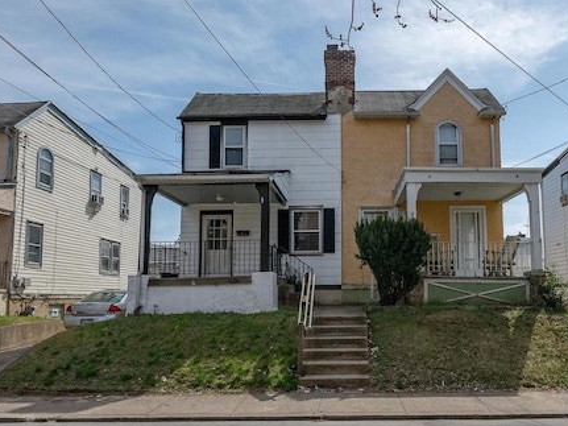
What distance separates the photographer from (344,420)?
889 centimetres

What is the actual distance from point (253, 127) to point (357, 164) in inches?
130

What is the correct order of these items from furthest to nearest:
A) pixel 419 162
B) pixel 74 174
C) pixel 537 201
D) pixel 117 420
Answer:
pixel 74 174
pixel 419 162
pixel 537 201
pixel 117 420

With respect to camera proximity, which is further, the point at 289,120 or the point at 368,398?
the point at 289,120

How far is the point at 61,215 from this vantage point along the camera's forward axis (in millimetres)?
24033

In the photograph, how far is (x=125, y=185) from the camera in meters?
30.6

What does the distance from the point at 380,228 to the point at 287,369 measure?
176 inches

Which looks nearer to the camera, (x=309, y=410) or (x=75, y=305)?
(x=309, y=410)

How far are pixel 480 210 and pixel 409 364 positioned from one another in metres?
8.24

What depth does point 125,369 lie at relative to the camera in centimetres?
1185

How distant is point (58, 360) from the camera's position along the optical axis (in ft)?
40.9

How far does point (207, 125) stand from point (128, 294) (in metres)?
5.87

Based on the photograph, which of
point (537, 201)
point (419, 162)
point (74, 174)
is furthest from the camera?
point (74, 174)

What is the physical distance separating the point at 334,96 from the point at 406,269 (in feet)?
22.7

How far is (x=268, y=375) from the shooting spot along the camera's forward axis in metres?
11.3

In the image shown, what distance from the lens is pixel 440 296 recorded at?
591 inches

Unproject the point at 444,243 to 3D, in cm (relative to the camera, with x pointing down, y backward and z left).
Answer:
(81, -1699, -429)

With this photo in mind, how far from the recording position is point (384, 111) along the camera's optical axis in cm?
1889

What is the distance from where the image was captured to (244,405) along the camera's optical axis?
9.90 metres

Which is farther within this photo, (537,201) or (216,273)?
(216,273)

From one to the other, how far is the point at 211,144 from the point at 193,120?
2.96ft

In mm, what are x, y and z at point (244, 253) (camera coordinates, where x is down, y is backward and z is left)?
(1168, -18681, 1124)

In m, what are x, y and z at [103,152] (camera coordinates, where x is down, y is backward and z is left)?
(-2.59, -27.98, 7.65)
